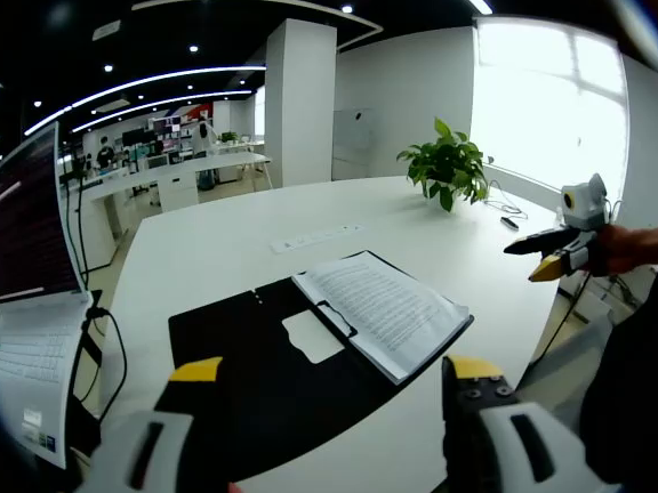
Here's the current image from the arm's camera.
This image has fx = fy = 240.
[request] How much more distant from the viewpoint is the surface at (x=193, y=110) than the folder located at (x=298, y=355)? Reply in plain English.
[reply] 5.23m.
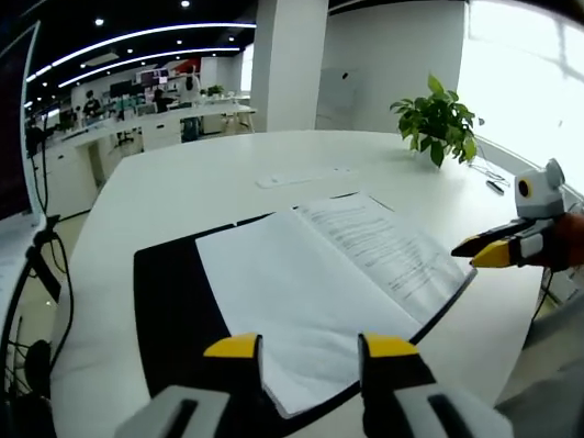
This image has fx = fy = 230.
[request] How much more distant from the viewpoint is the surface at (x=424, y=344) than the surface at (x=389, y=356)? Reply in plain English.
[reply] 0.13m.
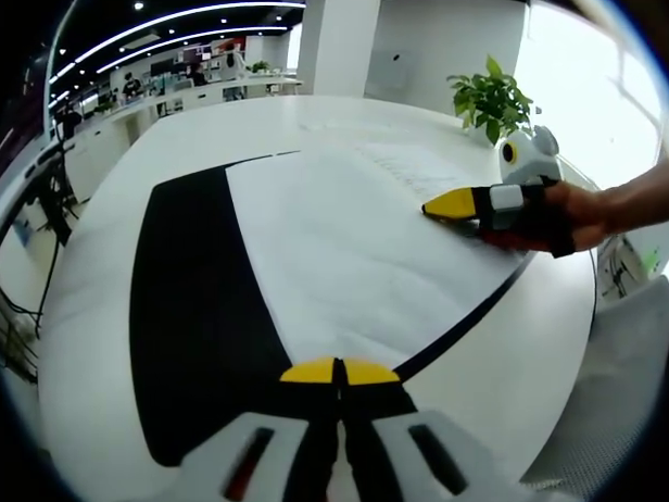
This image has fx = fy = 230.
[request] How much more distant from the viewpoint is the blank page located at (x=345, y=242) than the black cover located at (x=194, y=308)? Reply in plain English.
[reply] 0.06m.
